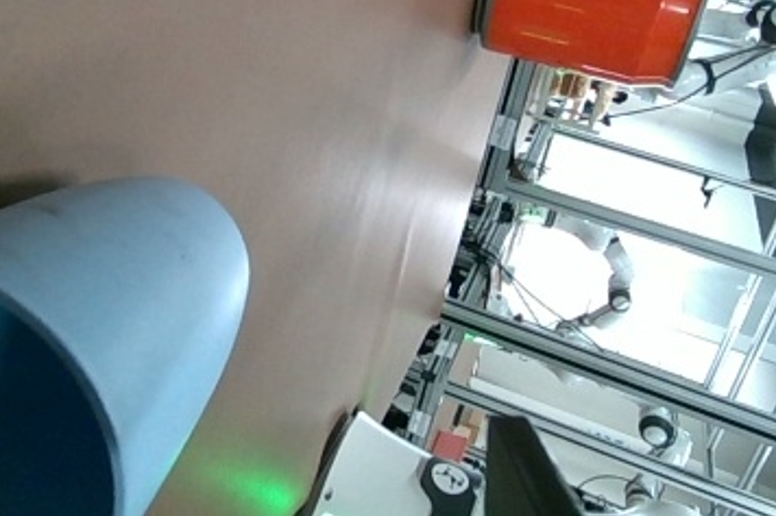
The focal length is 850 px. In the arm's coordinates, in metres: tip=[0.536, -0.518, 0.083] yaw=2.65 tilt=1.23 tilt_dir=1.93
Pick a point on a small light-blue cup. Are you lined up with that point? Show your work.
Small light-blue cup: at (75, 312)
Going straight down, the gripper lands at: (154, 424)
Offset right in the image ≈ 0.003 m
Offset up in the image ≈ 0.024 m
Image right, in the arm's axes = (cos(yaw), sin(yaw)) = (cos(2.65), sin(2.65)) = (-0.882, 0.472)
Image up, in the arm's axes = (-sin(yaw), cos(yaw)) = (-0.472, -0.882)
Move = offset right * image right + offset up * image up = 0.003 * (-0.882, 0.472) + 0.024 * (-0.472, -0.882) = (-0.014, -0.020) m
Target = tip + move = (0.536, -0.518) + (-0.014, -0.020) = (0.522, -0.538) m
Distance to move = sqrt((-0.014)^2 + (-0.020)^2) = 0.024 m
Lined up (within 0.02 m)? 0.024 >= 0.02, so no
